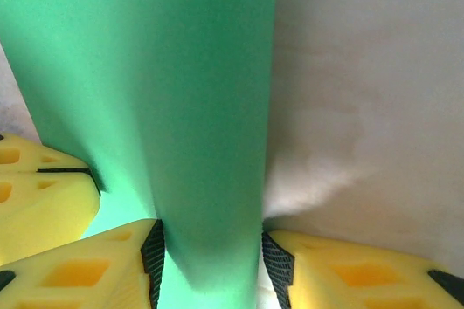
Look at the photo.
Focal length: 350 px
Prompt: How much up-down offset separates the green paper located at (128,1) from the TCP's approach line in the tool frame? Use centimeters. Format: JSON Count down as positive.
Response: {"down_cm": -6.2}

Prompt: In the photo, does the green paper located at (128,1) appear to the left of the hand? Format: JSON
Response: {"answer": true}

